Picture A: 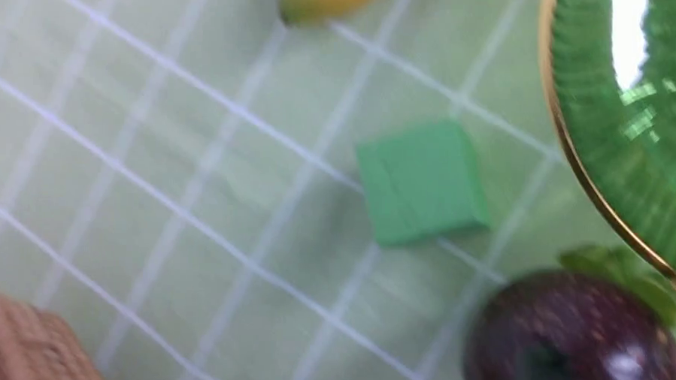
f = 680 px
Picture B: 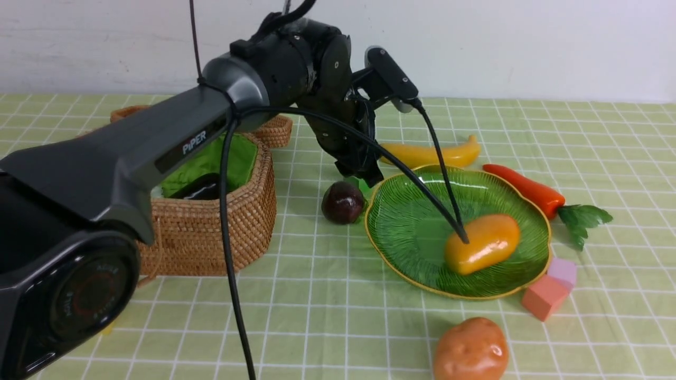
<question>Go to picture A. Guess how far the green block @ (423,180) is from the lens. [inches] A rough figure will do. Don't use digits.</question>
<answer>Nine inches</answer>
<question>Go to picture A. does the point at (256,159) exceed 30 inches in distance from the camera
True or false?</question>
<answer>False</answer>
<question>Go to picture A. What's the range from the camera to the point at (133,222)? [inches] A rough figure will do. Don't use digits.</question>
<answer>Twelve inches</answer>
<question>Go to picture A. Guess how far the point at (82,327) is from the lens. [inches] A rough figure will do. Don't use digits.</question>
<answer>Twelve inches</answer>
